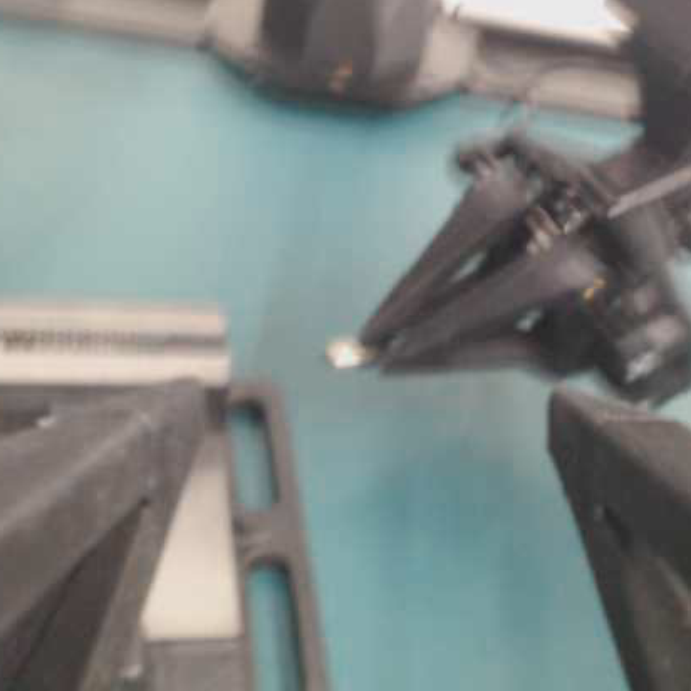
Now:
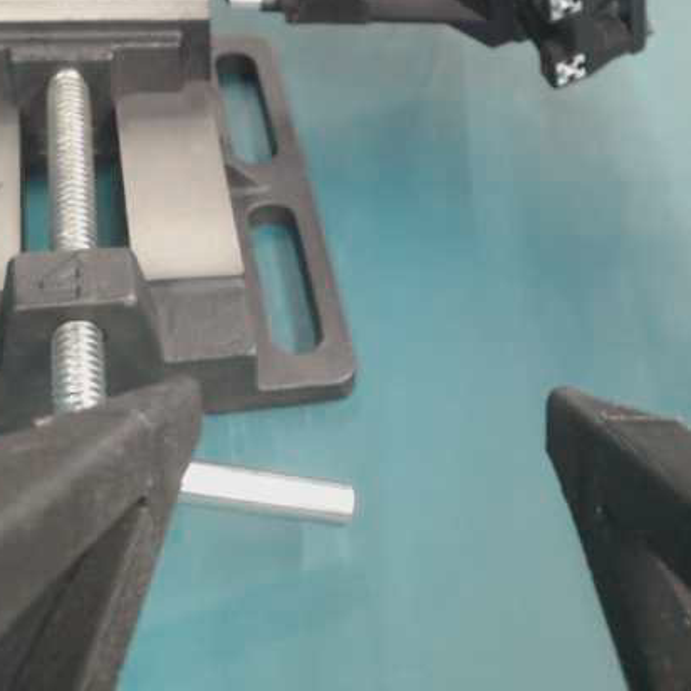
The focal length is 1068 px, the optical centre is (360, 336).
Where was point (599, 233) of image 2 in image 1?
[571, 595]
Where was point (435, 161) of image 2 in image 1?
[422, 514]
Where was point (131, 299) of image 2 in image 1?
[135, 669]
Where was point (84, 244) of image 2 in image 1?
hidden
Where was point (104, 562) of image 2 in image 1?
on the gripper
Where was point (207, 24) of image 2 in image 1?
[225, 390]
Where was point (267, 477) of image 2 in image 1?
out of view
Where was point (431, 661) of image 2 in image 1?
out of view
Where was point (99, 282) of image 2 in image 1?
hidden
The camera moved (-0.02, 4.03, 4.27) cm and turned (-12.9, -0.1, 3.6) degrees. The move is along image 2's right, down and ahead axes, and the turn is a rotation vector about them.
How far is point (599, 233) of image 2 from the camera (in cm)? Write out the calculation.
Match in image 1: (571, 595)
Lens distortion: small
Without the rotation = (571, 595) rotated by (12.9, 0.1, -3.6) degrees = (575, 337)
Shift in y = 337 - 233 = 104 px
Pixels from centre = 337 - 336 = 1 px
Depth = (focal length * move down - pixels from centre * move ahead) / shift = (1068 * 4.03 - 1 * 4.27) / 104 = (4304.04 - 4.27) / 104 = 4299.77 / 104 = 41.3 cm
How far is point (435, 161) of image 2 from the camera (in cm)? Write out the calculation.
Match in image 1: (422, 514)
Lens distortion: small
Without the rotation = (422, 514) rotated by (12.9, 0.1, -3.6) degrees = (427, 268)
Shift in y = 268 - 161 = 107 px
Pixels from centre = 268 - 336 = -68 px
Depth = (focal length * move down - pixels from centre * move ahead) / shift = (1068 * 4.03 - (-68) * 4.27) / 107 = (4304.04 - (-290.36)) / 107 = 4594.4 / 107 = 42.9 cm
